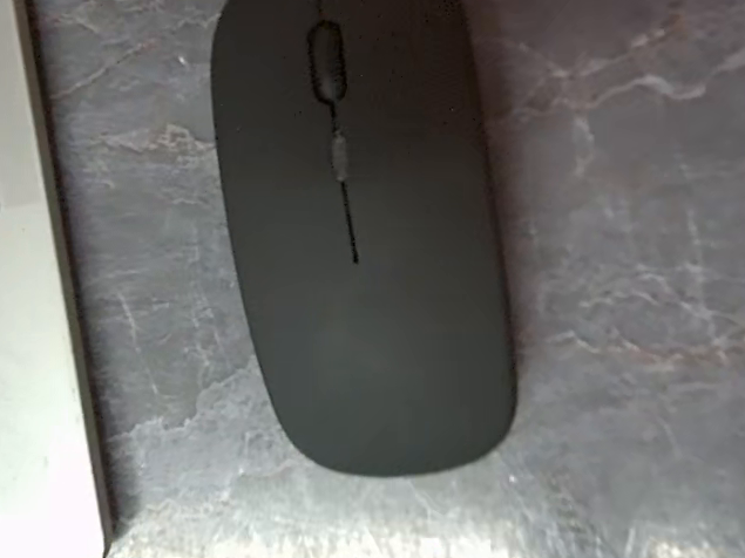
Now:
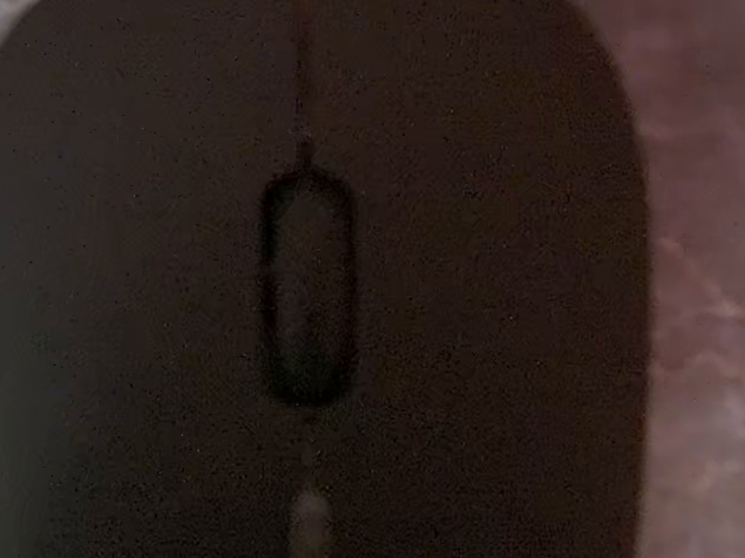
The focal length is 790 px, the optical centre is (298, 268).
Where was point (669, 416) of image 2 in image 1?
[548, 135]
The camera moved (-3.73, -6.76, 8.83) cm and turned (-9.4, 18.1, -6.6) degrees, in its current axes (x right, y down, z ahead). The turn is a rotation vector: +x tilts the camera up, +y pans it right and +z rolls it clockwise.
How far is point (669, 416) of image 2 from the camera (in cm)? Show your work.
In image 1: (548, 135)
Lens distortion: small, but non-square pixels can throw off triangulation
Depth by eye ≈ 8.7 cm
